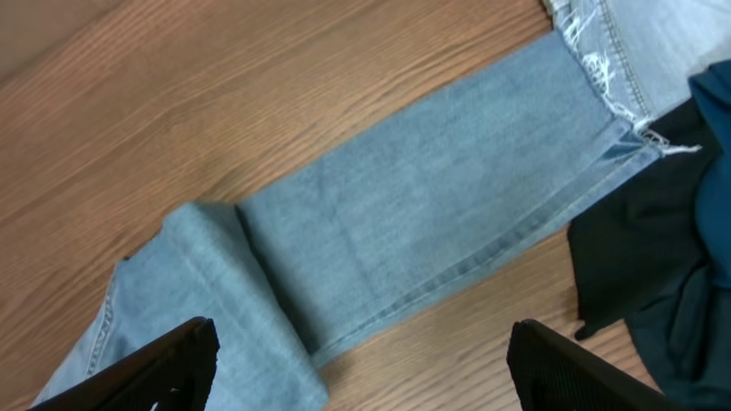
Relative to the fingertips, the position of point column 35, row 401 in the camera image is lower.
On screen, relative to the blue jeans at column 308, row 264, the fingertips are lower.
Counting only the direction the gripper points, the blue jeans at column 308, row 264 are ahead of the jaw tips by 264 mm.
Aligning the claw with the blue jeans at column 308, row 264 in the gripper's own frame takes 59 mm left and 153 mm down.
